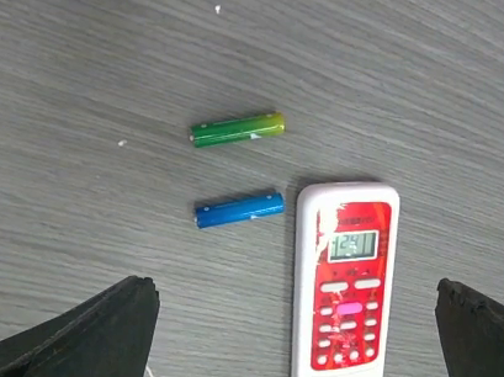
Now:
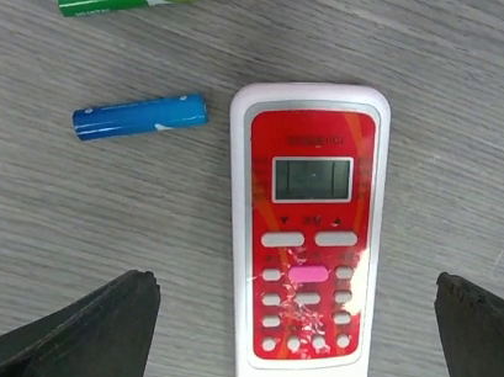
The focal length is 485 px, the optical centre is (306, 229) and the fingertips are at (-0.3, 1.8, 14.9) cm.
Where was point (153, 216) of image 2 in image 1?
[238, 276]
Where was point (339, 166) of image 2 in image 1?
[369, 236]
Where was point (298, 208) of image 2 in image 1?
[344, 265]
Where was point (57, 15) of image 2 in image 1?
[185, 146]
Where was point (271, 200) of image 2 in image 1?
[327, 260]
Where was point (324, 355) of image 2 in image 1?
[357, 363]
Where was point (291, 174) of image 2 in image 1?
[339, 243]
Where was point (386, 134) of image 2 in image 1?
[397, 214]
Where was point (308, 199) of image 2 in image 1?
[350, 258]
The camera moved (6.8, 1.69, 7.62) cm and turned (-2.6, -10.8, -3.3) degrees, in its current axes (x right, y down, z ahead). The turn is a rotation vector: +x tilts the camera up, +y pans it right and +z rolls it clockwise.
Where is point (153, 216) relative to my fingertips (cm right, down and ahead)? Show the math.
In image 1: (238, 276)
Lens distortion: small
Without the rotation = (238, 276) rotated by (2.6, 10.8, 3.3) degrees = (328, 252)
Shift in x = 328 - 153 = 175 px
Pixels from centre = 328 - 306 = 22 px
Depth = (focal length * move right - pixels from centre * move ahead) / shift = (485 * 6.8 - 22 * 7.62) / 175 = (3298 - 167.64) / 175 = 3130.36 / 175 = 17.9 cm
Right of the camera = (x - centre x) * depth / focal length = (153 - 306) * 17.9 / 485 = -5.6 cm
Down from the camera = (y - centre y) * depth / focal length = (216 - 229) * 17.9 / 485 = -0.5 cm
From the fingertips = (right, down, depth) - fingertips = (-5.6, -0.5, 17.9) - (-0.3, 1.8, 14.9) = (-5.3, -2.3, 3.0) cm
Between the fingers? no
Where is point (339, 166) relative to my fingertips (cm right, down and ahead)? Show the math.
In image 1: (369, 236)
Lens distortion: small
Without the rotation = (369, 236) rotated by (2.6, 10.8, 3.3) degrees = (466, 220)
Shift in x = 466 - 339 = 127 px
Pixels from centre = 466 - 306 = 160 px
Depth = (focal length * move right - pixels from centre * move ahead) / shift = (485 * 6.8 - 160 * 7.62) / 127 = (3298 - 1219.2) / 127 = 2078.8 / 127 = 16.4 cm
Right of the camera = (x - centre x) * depth / focal length = (339 - 306) * 16.4 / 485 = 1.1 cm
Down from the camera = (y - centre y) * depth / focal length = (166 - 229) * 16.4 / 485 = -2.1 cm
From the fingertips = (right, down, depth) - fingertips = (1.1, -2.1, 16.4) - (-0.3, 1.8, 14.9) = (1.4, -3.9, 1.5) cm
Between the fingers? no
